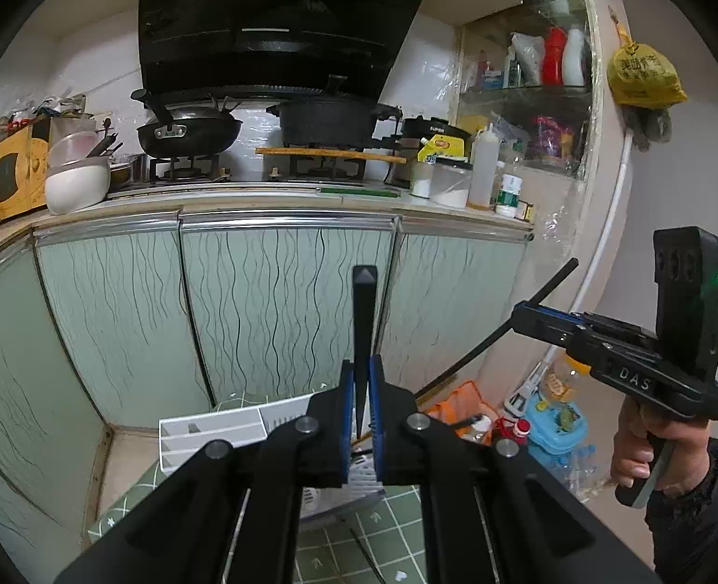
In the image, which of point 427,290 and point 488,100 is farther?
point 488,100

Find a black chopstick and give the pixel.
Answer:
(364, 316)

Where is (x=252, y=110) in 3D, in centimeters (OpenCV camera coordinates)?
(-39.2, -67.6, 85.7)

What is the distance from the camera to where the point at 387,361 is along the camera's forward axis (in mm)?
759

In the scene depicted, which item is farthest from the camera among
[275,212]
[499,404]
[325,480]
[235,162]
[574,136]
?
[235,162]

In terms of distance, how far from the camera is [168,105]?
709 mm

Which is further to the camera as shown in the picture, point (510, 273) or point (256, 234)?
point (510, 273)

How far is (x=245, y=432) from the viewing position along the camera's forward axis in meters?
0.220

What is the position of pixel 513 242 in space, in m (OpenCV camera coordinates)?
(0.434, -0.142, 0.716)

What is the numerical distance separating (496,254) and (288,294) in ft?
1.798

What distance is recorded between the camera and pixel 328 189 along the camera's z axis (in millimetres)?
588

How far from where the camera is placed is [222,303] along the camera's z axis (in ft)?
1.863

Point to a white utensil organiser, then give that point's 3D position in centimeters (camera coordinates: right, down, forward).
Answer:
[209, 431], at (-13.6, 12.5, 21.2)

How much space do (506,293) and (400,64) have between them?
3.219 ft

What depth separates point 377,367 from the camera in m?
0.109

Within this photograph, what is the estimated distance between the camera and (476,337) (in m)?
0.837

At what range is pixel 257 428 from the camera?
227 millimetres

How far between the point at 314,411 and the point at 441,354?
2.584ft

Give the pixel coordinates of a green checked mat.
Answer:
(395, 517)

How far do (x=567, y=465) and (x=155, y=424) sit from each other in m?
1.315
